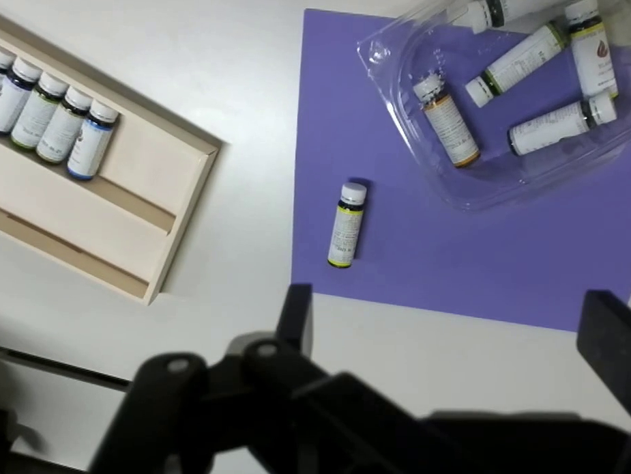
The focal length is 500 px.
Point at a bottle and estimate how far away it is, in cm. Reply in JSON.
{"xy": [346, 233], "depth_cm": 45.4}
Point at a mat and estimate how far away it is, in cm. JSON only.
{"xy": [462, 259], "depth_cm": 47.9}
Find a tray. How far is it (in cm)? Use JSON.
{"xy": [46, 194], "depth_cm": 49.6}
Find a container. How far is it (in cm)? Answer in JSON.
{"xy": [513, 178], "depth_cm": 44.0}
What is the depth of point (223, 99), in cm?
44.1
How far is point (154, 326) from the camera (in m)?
0.551
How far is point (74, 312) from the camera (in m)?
0.554
